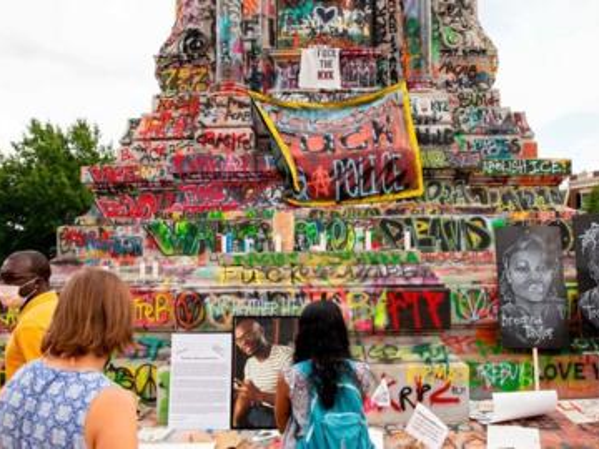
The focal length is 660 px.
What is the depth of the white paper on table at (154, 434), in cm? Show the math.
Edges: (138, 433), (173, 432)
Real span ≈ 39.8 cm
Apparent span = √((173 − 138)² + (433 − 432)²) = 35 px
Depth = focal length × real span ÷ apparent span = 660 × 39.8 ÷ 35 = 750.5 cm
